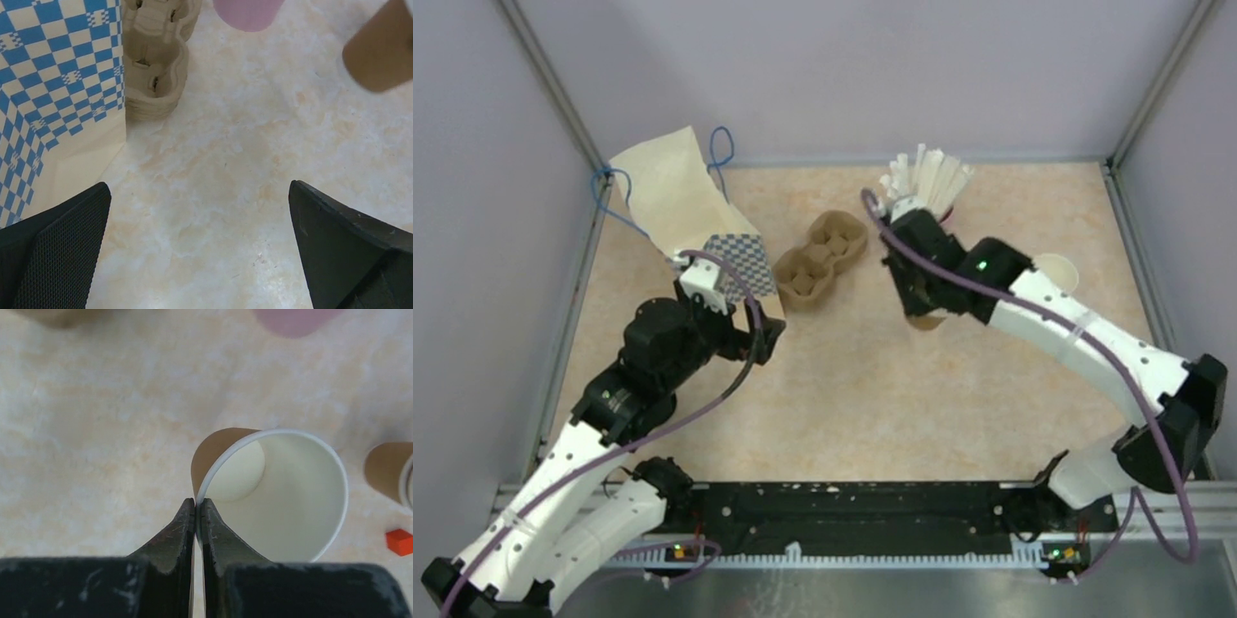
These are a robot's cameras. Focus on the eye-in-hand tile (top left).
1. is the camera less than 90 millimeters away from point (23,110)
(Y/N)
N.
2. Check whether point (120,199) lies at a greater depth than point (198,103). (Y/N)
N.
3. Compute the depth of point (288,80) in camera coordinates. (Unit: millimetres) Tell me briefly.
It's about 471 millimeters away.
4. From the camera, how far is point (200,103)? (Unit: millimetres) Tell me briefly.
Close to 423 millimeters.
